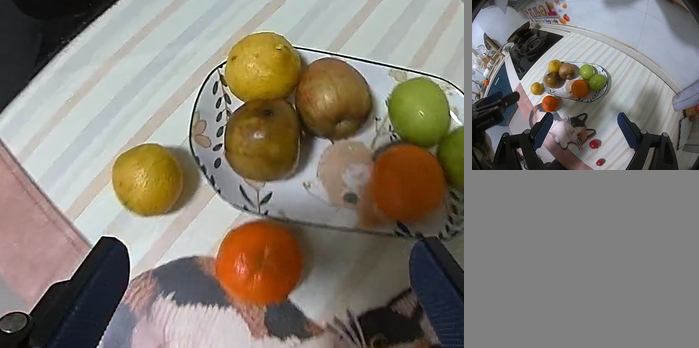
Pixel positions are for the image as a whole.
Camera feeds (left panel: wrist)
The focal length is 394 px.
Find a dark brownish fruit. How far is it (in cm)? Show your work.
Position in the image: (263, 138)
Edge pixels: (261, 100), (265, 181)
Size in pixels = √((265 − 261)² + (181 − 100)²) = 81 px
Actual size ≈ 6.1 cm
Distance = focal length × actual size ÷ size in pixels = 394 × 6.1 ÷ 81 = 29.7 cm
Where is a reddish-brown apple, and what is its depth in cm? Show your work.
Position in the image: (334, 98)
Edge pixels: (314, 61), (351, 135)
Size in pixels = √((351 − 314)² + (135 − 61)²) = 83 px
Actual size ≈ 6.8 cm
Distance = focal length × actual size ÷ size in pixels = 394 × 6.8 ÷ 83 = 32.3 cm
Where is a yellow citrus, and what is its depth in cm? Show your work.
Position in the image: (263, 67)
Edge pixels: (225, 69), (302, 63)
Size in pixels = √((302 − 225)² + (69 − 63)²) = 77 px
Actual size ≈ 6.2 cm
Distance = focal length × actual size ÷ size in pixels = 394 × 6.2 ÷ 77 = 31.7 cm
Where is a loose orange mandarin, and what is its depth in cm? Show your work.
Position in the image: (260, 270)
Edge pixels: (215, 258), (304, 269)
Size in pixels = √((304 − 215)² + (269 − 258)²) = 90 px
Actual size ≈ 6.5 cm
Distance = focal length × actual size ÷ size in pixels = 394 × 6.5 ÷ 90 = 28.5 cm
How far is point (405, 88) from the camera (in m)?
0.32
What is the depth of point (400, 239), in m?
0.32
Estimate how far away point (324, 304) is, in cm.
29.8
